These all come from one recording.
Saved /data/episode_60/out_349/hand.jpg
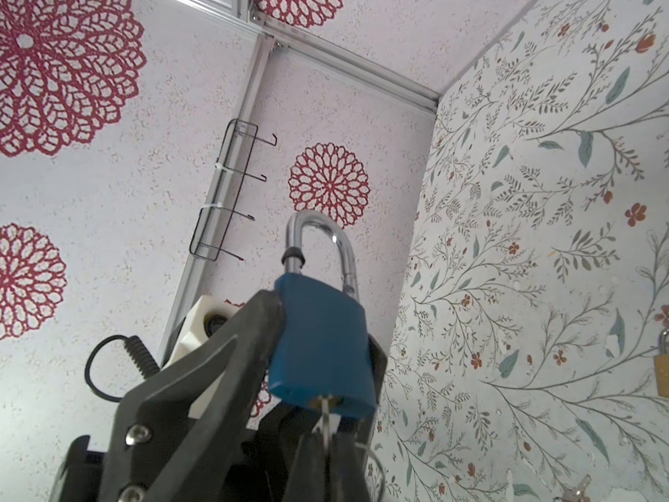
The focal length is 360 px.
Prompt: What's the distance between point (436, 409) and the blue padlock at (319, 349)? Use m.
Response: approximately 0.415 m

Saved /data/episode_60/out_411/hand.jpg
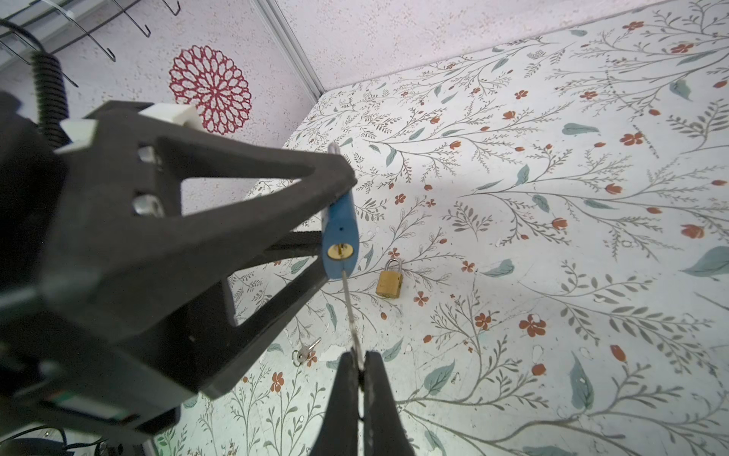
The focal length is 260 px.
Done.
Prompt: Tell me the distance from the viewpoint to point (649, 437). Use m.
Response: approximately 0.146 m

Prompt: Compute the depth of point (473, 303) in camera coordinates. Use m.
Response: approximately 0.230 m

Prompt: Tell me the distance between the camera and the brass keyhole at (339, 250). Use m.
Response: approximately 0.105 m

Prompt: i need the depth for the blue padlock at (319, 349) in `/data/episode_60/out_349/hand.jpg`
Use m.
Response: approximately 0.107 m

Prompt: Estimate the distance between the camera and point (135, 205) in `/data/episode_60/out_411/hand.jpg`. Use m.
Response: approximately 0.060 m

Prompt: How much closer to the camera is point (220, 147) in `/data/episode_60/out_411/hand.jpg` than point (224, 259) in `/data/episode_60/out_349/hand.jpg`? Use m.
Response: 0.566 m

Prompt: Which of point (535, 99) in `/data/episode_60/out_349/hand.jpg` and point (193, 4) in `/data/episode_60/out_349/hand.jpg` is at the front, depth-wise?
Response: point (535, 99) in `/data/episode_60/out_349/hand.jpg`

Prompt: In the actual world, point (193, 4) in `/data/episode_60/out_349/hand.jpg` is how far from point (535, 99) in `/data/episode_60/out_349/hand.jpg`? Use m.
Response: approximately 0.632 m

